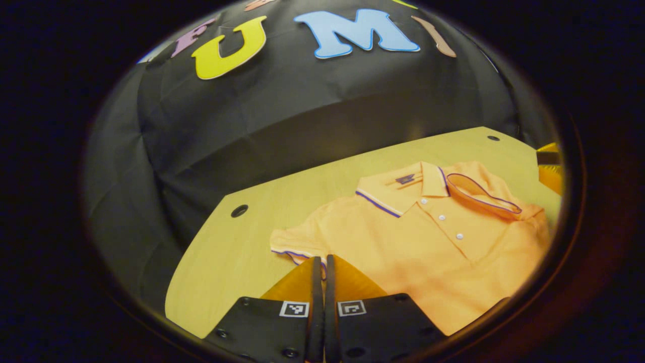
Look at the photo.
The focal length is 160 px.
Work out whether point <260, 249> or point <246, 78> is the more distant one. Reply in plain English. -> Comparing point <246, 78> and point <260, 249>, the more distant object is point <246, 78>.
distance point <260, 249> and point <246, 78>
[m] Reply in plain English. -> Point <246, 78> lies at a distance from point <260, 249> of about 0.572 meters.
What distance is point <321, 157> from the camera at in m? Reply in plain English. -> The z-distance from the camera to point <321, 157> is 0.513 meters.
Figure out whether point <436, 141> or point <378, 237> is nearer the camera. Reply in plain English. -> Of point <378, 237> and point <436, 141>, the one in front from the camera's view is point <378, 237>.
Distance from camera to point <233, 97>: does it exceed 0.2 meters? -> Yes
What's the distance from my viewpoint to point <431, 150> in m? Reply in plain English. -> The z-distance from the camera to point <431, 150> is 0.383 meters.
